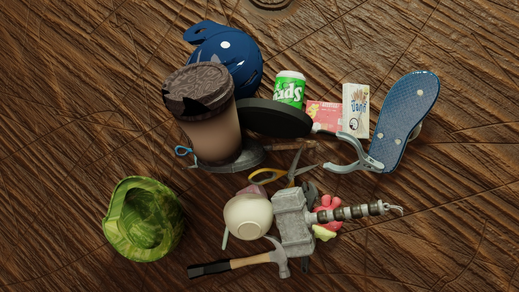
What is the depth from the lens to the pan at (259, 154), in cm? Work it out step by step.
Edges: (188, 167), (317, 144)
Actual size across the line of sight ≈ 37.6 cm
Size in the image = √((317 − 188)² + (167 − 144)²) = 131 px
Focal length ≈ 370 px
Distance from the camera = focal length × actual size ÷ size in the image = 370 × 37.6 ÷ 131 = 106.2 cm
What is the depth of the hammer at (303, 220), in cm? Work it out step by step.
Edges: (281, 240), (402, 207)
Actual size across the line of sight ≈ 32.7 cm
Size in the image = √((402 − 281)² + (240 − 207)²) = 125 px
Distance from the camera = focal length × actual size ÷ size in the image = 370 × 32.7 ÷ 125 = 96.8 cm
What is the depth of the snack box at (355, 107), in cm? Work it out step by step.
Edges: (356, 83), (355, 137)
Actual size across the line of sight ≈ 15.0 cm
Size in the image = √((356 − 355)² + (137 − 83)²) = 54 px
Distance from the camera = focal length × actual size ÷ size in the image = 370 × 15.0 ÷ 54 = 102.8 cm
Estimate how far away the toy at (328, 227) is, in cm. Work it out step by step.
Edges: (327, 194), (326, 241)
Actual size across the line of sight ≈ 13.3 cm
Size in the image = √((327 − 326)² + (241 − 194)²) = 47 px
Distance from the camera = focal length × actual size ÷ size in the image = 370 × 13.3 ÷ 47 = 104.7 cm
